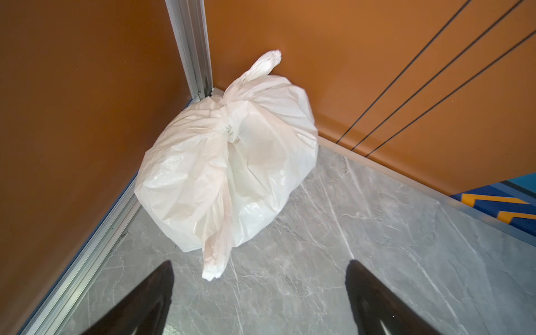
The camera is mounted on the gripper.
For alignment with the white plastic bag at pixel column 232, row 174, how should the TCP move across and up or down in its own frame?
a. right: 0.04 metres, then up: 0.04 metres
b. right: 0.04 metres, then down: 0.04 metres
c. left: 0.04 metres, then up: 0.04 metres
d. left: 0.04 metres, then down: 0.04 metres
d

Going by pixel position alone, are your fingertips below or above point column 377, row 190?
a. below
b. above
a

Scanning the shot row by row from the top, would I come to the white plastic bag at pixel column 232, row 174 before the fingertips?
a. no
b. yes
b

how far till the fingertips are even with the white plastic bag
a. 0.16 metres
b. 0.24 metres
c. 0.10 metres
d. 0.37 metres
a

